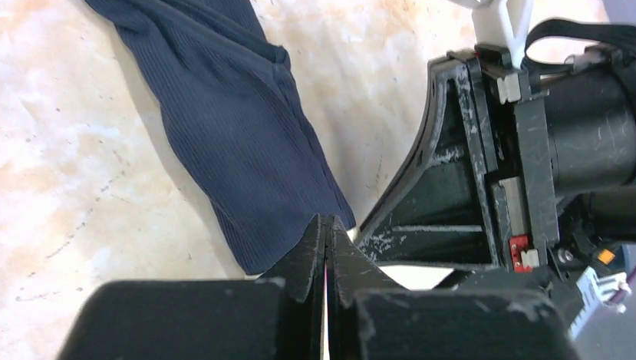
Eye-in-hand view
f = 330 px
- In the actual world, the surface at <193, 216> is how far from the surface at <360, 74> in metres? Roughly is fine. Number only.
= 0.15
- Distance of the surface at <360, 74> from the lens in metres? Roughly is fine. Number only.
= 0.24
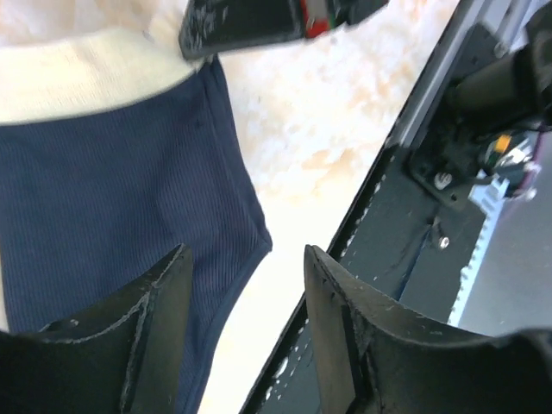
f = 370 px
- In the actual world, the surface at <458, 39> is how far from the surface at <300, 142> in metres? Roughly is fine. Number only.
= 0.22
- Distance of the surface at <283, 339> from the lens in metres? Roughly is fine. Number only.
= 0.26
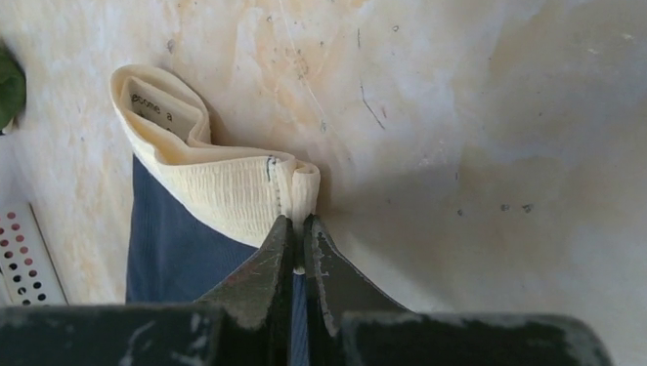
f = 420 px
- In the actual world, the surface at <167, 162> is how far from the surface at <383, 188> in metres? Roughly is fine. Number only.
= 0.09
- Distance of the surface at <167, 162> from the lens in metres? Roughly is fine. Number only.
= 0.17
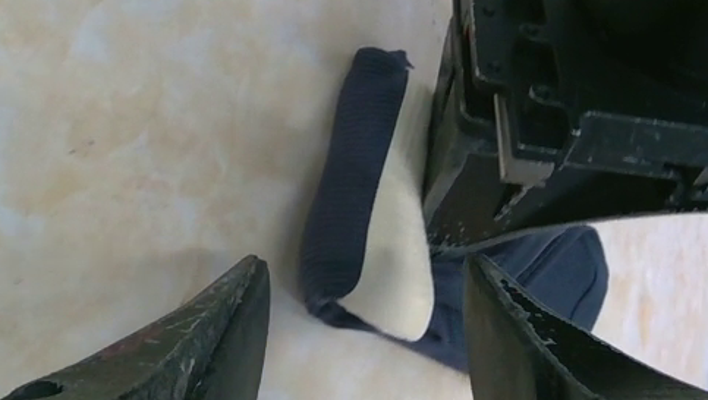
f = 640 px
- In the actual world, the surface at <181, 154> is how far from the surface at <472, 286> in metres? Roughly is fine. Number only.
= 0.08
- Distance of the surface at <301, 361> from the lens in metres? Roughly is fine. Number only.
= 0.19
